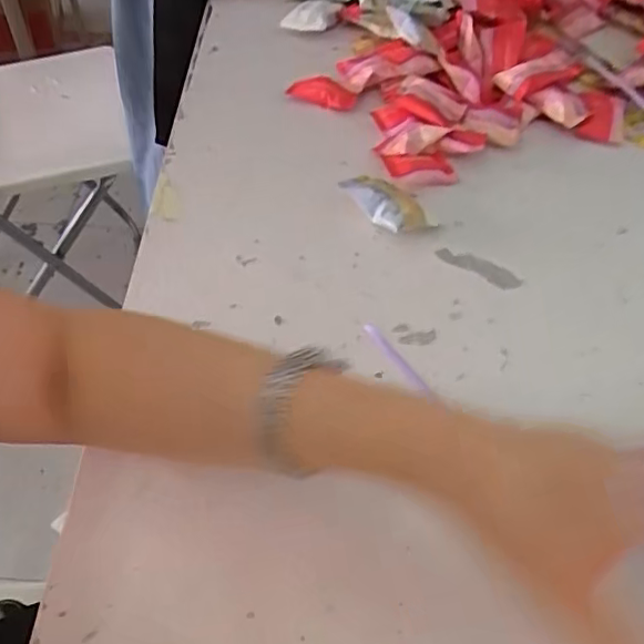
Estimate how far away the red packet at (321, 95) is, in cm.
58.8
